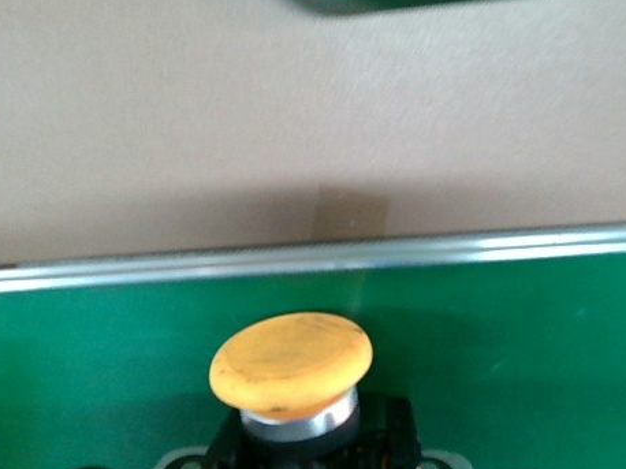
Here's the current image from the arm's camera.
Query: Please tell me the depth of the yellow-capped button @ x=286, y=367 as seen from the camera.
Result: Measured from the camera, the yellow-capped button @ x=286, y=367 is 130 millimetres away.
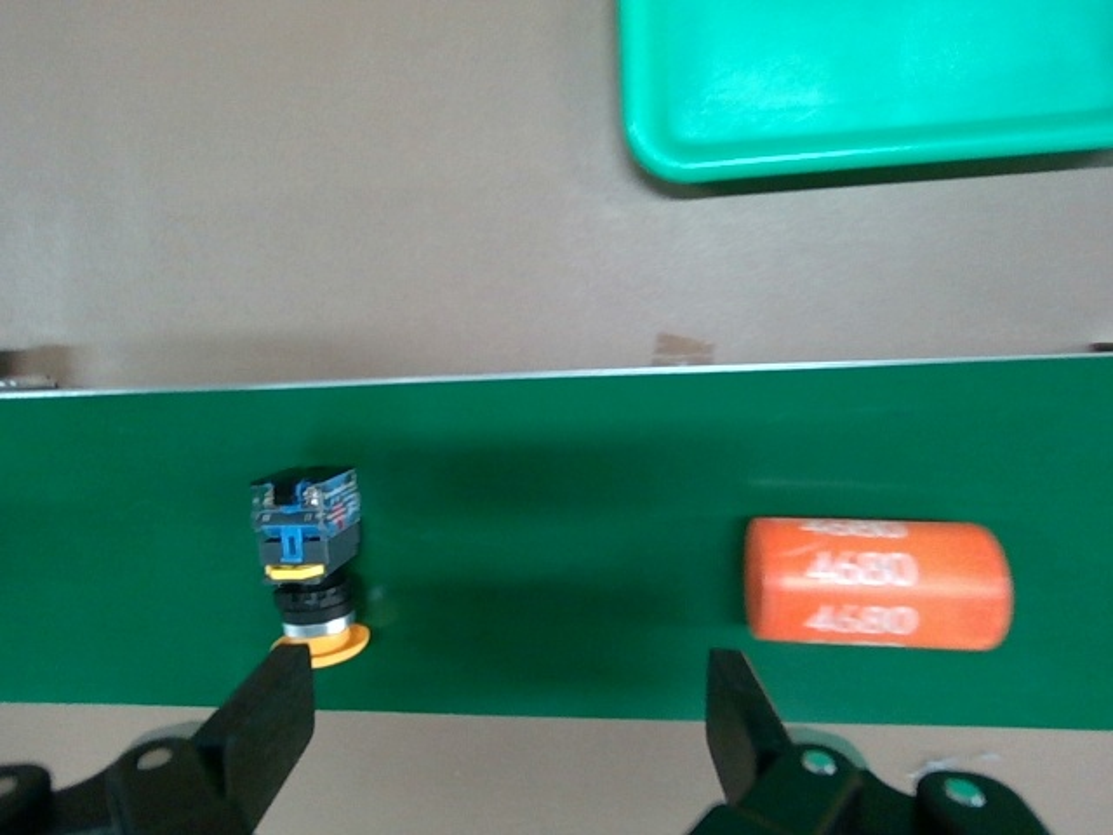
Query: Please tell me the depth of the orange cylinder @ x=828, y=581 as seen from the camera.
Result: Measured from the camera, the orange cylinder @ x=828, y=581 is 233 millimetres away.
